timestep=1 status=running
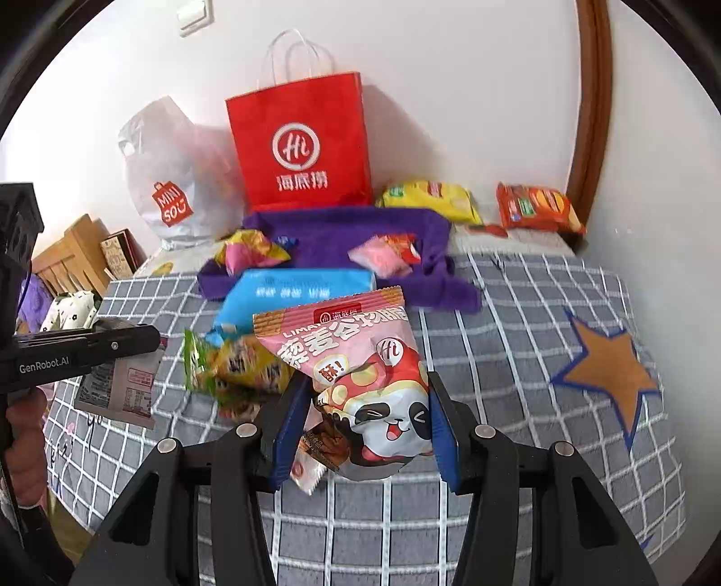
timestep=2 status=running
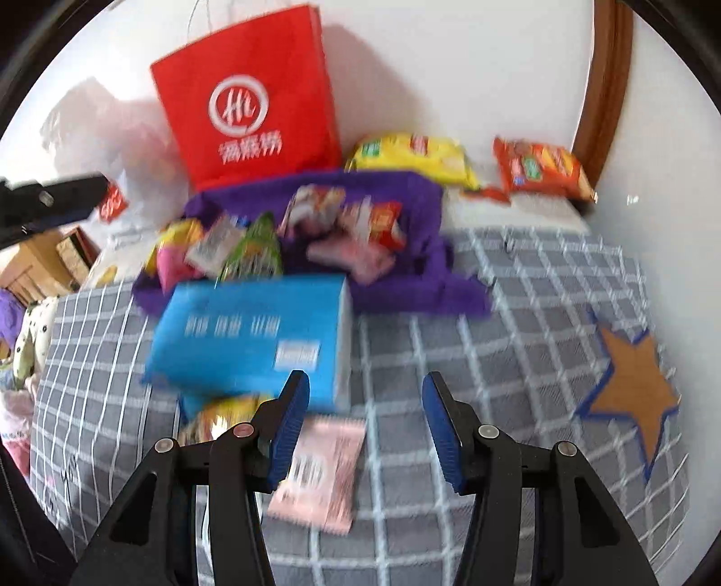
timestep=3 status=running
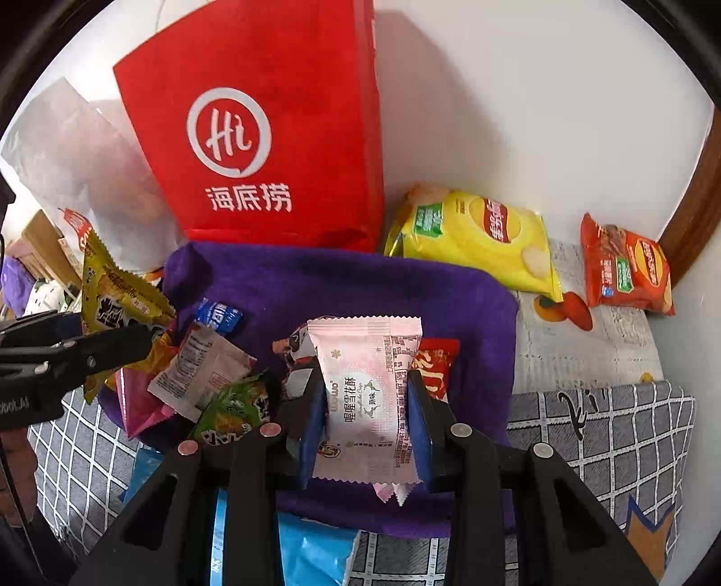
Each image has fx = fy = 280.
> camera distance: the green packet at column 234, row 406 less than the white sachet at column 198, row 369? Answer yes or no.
yes
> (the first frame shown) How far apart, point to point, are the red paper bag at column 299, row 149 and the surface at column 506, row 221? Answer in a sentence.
The straight-line distance between the red paper bag at column 299, row 149 and the surface at column 506, row 221 is 39 centimetres.
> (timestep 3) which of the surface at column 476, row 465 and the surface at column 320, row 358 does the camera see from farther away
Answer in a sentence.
Of the surface at column 476, row 465 and the surface at column 320, row 358, the more distant from the viewpoint is the surface at column 320, row 358.
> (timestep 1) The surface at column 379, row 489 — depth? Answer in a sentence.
The surface at column 379, row 489 lies at roughly 18 centimetres from the camera.
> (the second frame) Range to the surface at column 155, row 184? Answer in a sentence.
Relative to the camera, the surface at column 155, row 184 sits at a depth of 31 centimetres.
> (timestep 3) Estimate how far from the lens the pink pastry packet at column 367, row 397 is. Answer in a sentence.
The camera sees the pink pastry packet at column 367, row 397 at a depth of 10 centimetres.
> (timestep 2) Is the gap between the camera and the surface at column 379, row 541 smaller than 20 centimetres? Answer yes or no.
yes
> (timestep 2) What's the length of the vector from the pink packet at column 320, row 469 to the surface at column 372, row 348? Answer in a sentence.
In the real scene, the pink packet at column 320, row 469 and the surface at column 372, row 348 are separated by 10 centimetres, point to point.
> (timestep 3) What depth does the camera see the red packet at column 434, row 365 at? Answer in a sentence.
From the lens, the red packet at column 434, row 365 is about 19 centimetres away.
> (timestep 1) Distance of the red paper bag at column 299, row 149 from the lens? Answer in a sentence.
The depth of the red paper bag at column 299, row 149 is 40 centimetres.
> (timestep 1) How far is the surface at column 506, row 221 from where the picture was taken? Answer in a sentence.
The camera sees the surface at column 506, row 221 at a depth of 45 centimetres.
